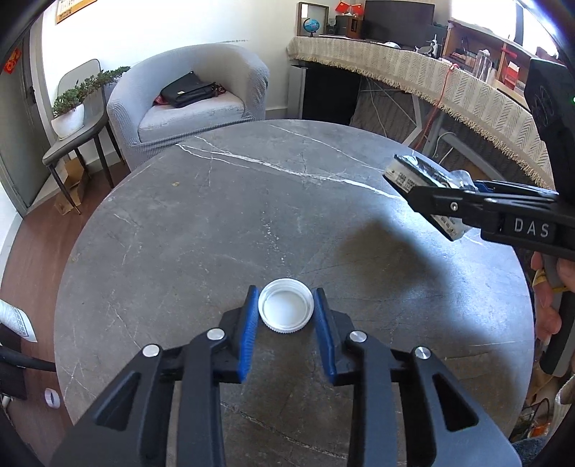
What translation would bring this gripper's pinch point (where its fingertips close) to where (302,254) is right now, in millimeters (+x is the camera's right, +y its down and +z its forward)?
(12, -23, 21)

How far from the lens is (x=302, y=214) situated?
175 mm

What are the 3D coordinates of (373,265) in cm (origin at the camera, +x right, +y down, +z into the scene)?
(6.3, 1.9, 14.8)

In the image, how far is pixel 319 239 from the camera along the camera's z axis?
0.526ft

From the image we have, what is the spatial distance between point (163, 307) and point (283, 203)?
0.12 metres

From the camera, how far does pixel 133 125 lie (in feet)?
2.17

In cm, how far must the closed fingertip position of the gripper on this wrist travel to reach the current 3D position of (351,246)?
6.2

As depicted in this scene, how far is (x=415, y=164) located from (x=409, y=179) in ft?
0.05

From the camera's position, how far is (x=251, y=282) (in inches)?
5.34

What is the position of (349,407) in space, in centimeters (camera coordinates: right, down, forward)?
(3.4, 9.1, 8.9)

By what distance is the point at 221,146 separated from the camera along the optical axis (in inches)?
9.61

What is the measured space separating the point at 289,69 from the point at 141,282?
161.4 cm

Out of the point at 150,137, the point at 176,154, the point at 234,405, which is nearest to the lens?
the point at 234,405

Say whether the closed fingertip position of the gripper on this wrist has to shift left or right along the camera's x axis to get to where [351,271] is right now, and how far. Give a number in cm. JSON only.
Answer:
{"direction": "right", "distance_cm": 4.5}

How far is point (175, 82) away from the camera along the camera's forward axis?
2.949 ft

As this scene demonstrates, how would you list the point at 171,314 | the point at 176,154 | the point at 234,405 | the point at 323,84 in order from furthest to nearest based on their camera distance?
the point at 323,84, the point at 176,154, the point at 171,314, the point at 234,405

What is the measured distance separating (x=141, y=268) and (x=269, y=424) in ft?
0.43

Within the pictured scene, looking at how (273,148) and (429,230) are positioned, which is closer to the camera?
(429,230)

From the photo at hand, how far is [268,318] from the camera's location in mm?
117

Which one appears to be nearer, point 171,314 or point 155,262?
point 171,314

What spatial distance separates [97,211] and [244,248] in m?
0.17

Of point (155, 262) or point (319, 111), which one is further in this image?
point (319, 111)

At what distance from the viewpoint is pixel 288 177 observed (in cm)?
20.6

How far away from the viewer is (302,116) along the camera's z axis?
1327 mm

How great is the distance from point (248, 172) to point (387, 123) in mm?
1423

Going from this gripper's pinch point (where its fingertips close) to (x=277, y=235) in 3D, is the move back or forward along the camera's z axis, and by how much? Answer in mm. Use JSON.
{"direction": "forward", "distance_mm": 30}

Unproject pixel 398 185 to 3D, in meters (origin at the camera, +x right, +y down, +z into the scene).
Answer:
(0.081, -0.038, 0.140)
